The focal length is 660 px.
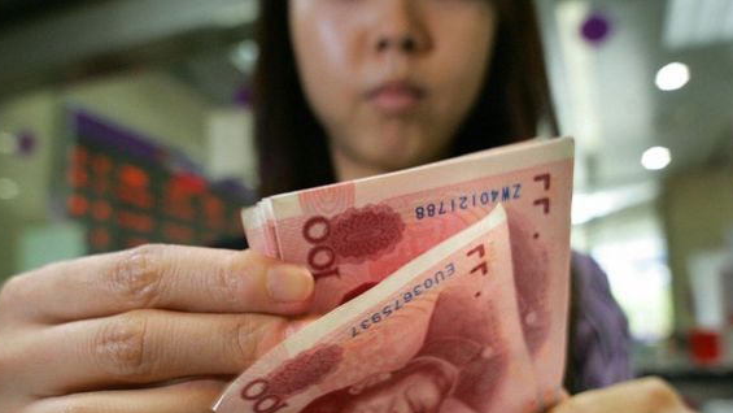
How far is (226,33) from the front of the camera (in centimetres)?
228

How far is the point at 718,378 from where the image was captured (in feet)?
6.30

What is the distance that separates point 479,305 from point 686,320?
2.28m

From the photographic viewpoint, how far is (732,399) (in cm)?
187

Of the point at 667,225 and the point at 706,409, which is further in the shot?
the point at 667,225

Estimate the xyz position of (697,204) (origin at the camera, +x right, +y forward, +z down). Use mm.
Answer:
(1169, 2322, -7)

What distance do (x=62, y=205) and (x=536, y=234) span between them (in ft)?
8.46

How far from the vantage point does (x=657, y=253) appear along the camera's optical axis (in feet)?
8.04

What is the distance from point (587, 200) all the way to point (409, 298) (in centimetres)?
246

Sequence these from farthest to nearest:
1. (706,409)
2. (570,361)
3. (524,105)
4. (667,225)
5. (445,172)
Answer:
(667,225), (706,409), (524,105), (570,361), (445,172)

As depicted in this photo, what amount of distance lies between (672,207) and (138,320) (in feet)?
7.79

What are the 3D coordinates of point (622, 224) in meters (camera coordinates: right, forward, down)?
(0.97, 2.50, 0.07)

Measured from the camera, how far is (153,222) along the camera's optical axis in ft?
8.92

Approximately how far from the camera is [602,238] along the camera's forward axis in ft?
8.43

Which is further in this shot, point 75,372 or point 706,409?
point 706,409

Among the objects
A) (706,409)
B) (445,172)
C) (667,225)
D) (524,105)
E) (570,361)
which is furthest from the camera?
(667,225)

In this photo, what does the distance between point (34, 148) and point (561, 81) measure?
2129 mm

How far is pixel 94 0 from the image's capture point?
233cm

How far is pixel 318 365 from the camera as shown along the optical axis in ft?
1.10

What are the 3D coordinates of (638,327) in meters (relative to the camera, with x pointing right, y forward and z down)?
(1.00, 2.42, 0.45)

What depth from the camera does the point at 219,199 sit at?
2.97 meters

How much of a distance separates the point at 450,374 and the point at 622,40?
6.95 feet
